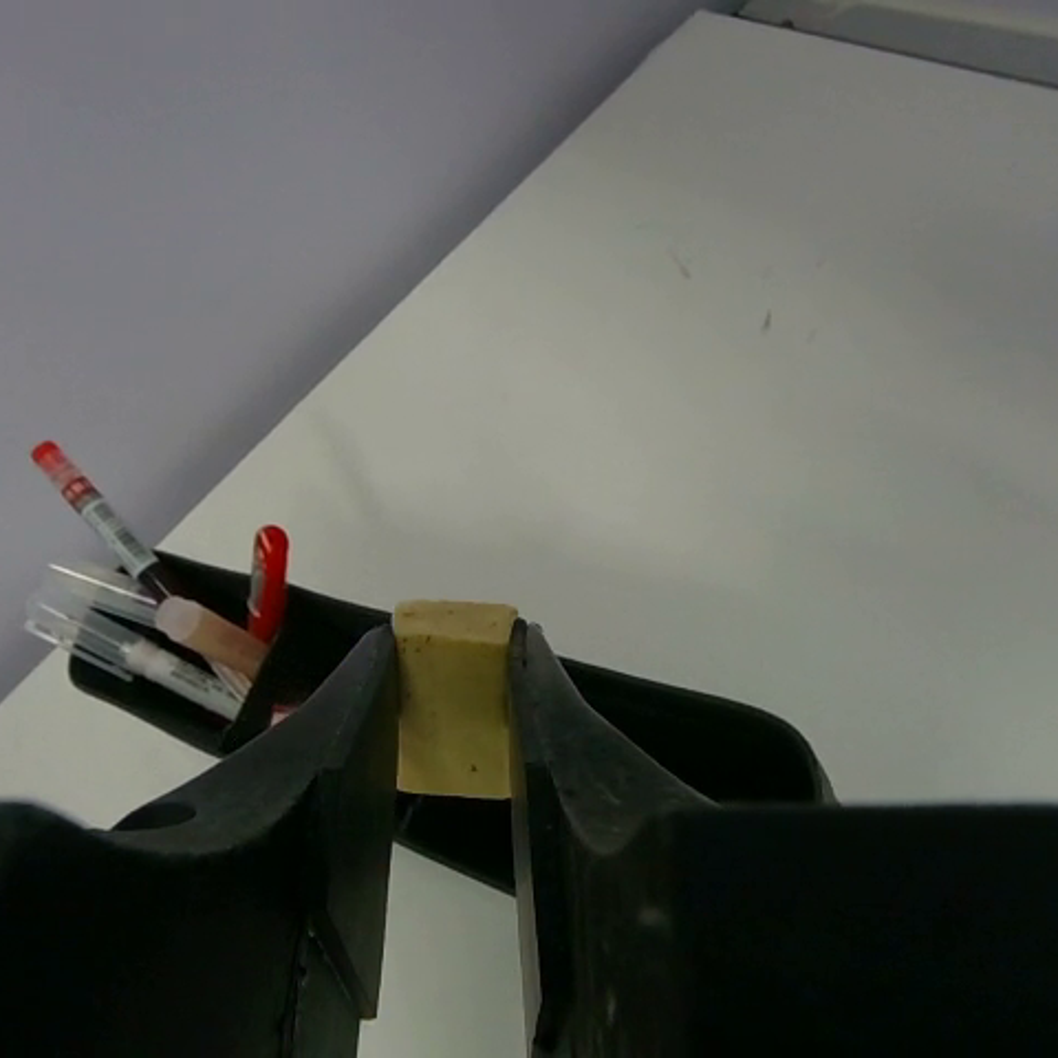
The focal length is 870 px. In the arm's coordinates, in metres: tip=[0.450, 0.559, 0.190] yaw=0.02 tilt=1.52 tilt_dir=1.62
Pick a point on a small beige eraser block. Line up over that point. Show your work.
Small beige eraser block: at (450, 644)
Spot straight below the gripper: (456, 647)
Gap right in the image ≈ 0.004 m
Gap up in the image ≈ -0.004 m
Image right, in the arm's axes = (cos(yaw), sin(yaw)) = (cos(0.02), sin(0.02)) = (1.000, 0.020)
Image up, in the arm's axes = (-sin(yaw), cos(yaw)) = (-0.020, 1.000)
Move = gap right · image right + gap up · image up = 0.004 · (1.000, 0.020) + (-0.004) · (-0.020, 1.000) = (0.004, -0.004) m
New position = tip + move = (0.450, 0.559) + (0.004, -0.004) = (0.454, 0.555) m
Distance to move = √(0.004² + (-0.004)²) = 0.006 m
Lined up to begin with (within 0.02 m)? 0.006 < 0.02, so yes
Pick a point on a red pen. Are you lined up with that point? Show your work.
Red pen: at (270, 545)
Spot straight below the gripper: (456, 647)
Gap right in the image ≈ -0.066 m
Gap up in the image ≈ 0.056 m
Image right, in the arm's axes = (cos(yaw), sin(yaw)) = (cos(0.02), sin(0.02)) = (1.000, 0.020)
Image up, in the arm's axes = (-sin(yaw), cos(yaw)) = (-0.020, 1.000)
Move = gap right · image right + gap up · image up = -0.066 · (1.000, 0.020) + 0.056 · (-0.020, 1.000) = (-0.067, 0.055) m
New position = tip + move = (0.450, 0.559) + (-0.067, 0.055) = (0.383, 0.614) m
Distance to move = √((-0.067)² + 0.055²) = 0.087 m
Lined up (within 0.02 m)? 0.087 ≥ 0.02, so no
